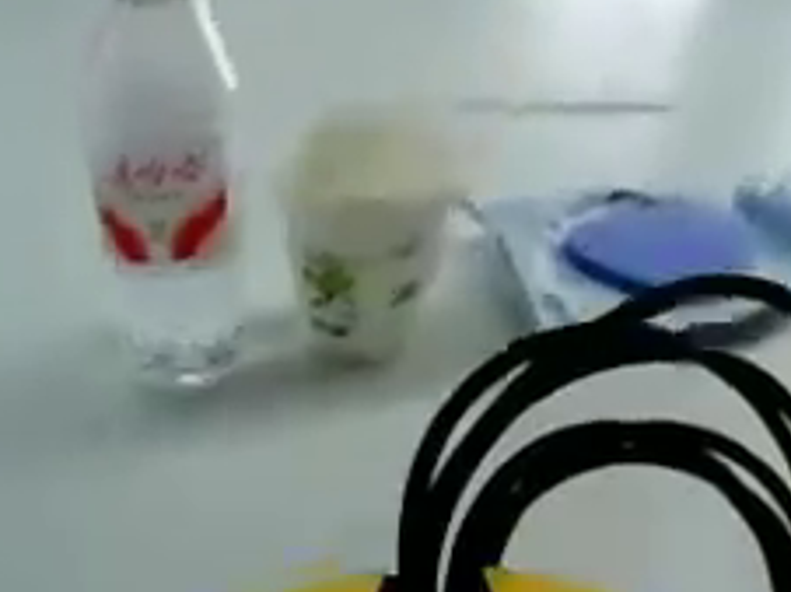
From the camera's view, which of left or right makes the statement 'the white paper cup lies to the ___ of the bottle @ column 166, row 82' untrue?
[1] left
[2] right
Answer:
1
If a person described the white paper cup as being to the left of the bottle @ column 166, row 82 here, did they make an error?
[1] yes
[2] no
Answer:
1
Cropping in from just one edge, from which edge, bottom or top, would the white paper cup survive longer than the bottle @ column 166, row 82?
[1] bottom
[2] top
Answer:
2
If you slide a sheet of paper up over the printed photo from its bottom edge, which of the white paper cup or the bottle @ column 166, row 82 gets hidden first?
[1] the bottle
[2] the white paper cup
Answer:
2
